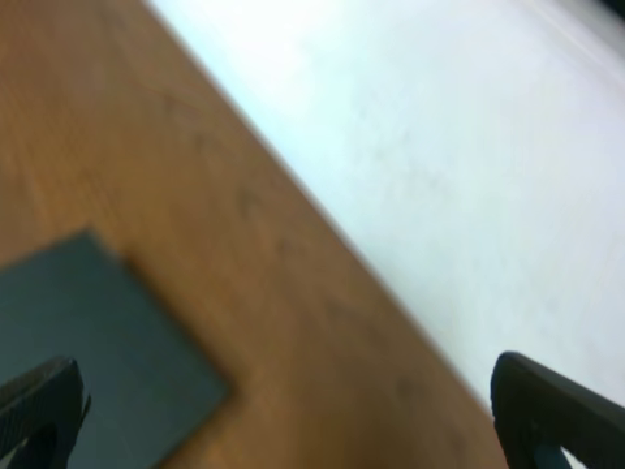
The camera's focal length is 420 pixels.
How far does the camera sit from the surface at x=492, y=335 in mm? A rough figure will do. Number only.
595
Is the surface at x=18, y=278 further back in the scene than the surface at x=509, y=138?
No.
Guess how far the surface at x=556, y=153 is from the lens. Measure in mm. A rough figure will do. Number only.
480
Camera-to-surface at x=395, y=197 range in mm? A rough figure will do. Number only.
609
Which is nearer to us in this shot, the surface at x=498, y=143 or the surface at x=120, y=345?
surface at x=120, y=345
